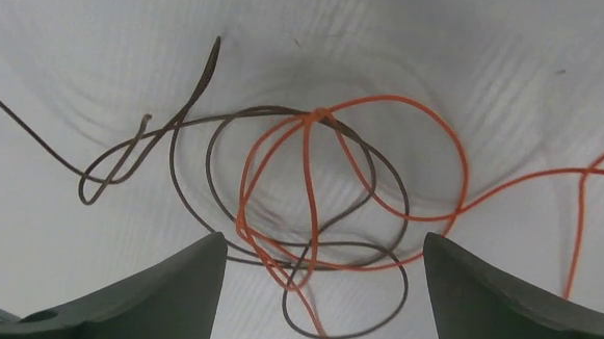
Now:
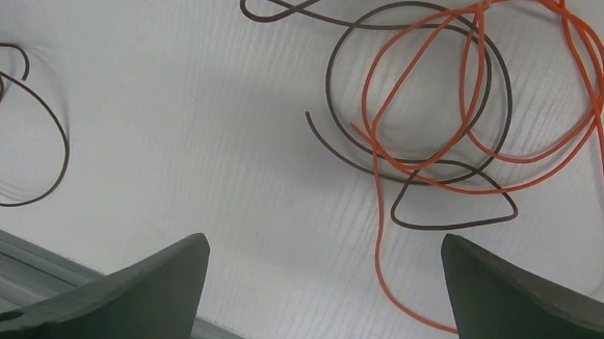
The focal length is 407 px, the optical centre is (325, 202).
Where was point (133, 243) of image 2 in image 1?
hidden
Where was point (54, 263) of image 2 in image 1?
out of view
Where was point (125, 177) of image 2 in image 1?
hidden
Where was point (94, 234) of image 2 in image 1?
hidden
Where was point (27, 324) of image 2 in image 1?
on the gripper
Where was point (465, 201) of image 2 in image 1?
out of view
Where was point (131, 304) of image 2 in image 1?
on the gripper
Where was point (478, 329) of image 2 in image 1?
on the gripper
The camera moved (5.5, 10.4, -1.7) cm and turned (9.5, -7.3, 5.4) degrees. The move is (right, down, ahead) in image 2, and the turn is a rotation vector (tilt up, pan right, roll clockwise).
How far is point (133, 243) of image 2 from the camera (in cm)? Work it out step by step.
In image 1: hidden, so can't triangulate
Depth: about 25.3 cm
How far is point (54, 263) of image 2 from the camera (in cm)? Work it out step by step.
In image 1: out of view, so can't triangulate
Depth: about 27.5 cm
